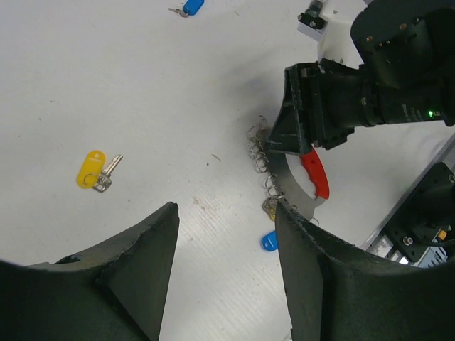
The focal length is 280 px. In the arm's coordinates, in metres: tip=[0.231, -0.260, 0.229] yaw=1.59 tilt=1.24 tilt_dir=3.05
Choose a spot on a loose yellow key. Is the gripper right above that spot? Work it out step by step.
Loose yellow key: pixel (92, 169)
Going straight down, the gripper lands at: (178, 243)
Error right in the picture: about -0.107 m
Error up in the picture: about 0.081 m
Picture right, in the arm's axes = (cos(yaw), sin(yaw)) = (cos(1.59), sin(1.59)) = (-0.019, 1.000)
Picture up, in the arm's axes = (-sin(yaw), cos(yaw)) = (-1.000, -0.019)
Move = error right * picture right + error up * picture up = -0.107 * (-0.019, 1.000) + 0.081 * (-1.000, -0.019) = (-0.079, -0.109) m
New position = tip + move = (0.231, -0.260) + (-0.079, -0.109) = (0.152, -0.369) m
Length of the move = sqrt((-0.079)^2 + (-0.109)^2) = 0.135 m
Lined up (within 0.02 m)? 0.135 >= 0.02, so no
